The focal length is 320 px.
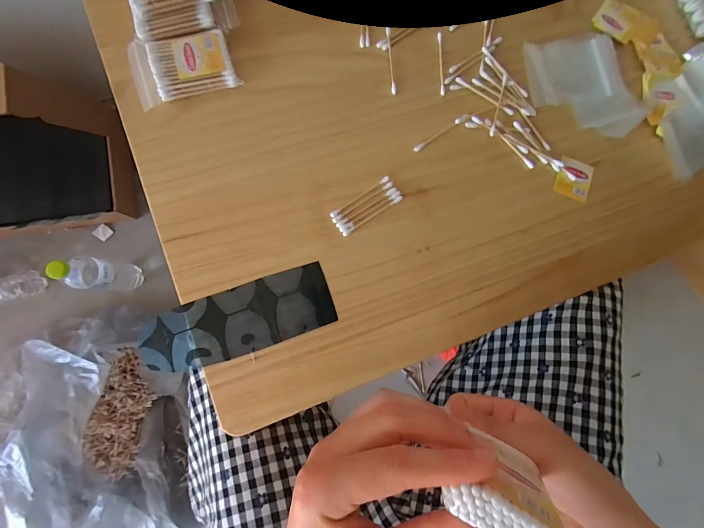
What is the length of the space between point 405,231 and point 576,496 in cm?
22.8

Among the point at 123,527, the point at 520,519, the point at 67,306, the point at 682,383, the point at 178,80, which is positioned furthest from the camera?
the point at 682,383

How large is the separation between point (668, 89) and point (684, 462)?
159.9 cm

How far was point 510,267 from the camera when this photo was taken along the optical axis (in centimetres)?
32.8

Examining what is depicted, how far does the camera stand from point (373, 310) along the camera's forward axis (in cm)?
30.6

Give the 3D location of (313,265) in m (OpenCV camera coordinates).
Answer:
(-0.037, 0.001, 0.305)

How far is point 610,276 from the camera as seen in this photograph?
0.353 m

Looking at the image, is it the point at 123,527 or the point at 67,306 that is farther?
the point at 67,306

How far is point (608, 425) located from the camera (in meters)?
0.307

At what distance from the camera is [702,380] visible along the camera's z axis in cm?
113.4

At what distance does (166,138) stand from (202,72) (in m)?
0.070

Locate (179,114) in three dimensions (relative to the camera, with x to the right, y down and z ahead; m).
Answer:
(-0.165, -0.143, 0.301)

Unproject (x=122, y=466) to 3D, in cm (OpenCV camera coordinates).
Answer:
(-51.1, 45.0, 70.3)

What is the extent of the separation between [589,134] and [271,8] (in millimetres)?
368

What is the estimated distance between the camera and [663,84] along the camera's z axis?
37.0 centimetres

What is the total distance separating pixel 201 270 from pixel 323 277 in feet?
0.370

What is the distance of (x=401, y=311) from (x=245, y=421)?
0.577 feet

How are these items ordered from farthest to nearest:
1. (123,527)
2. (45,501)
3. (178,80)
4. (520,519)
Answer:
(123,527), (45,501), (178,80), (520,519)

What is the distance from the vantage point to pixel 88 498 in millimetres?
608

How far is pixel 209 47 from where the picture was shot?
0.295m

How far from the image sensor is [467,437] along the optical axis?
15.8 centimetres

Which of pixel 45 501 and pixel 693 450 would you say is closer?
pixel 45 501

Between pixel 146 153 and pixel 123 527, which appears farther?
pixel 123 527
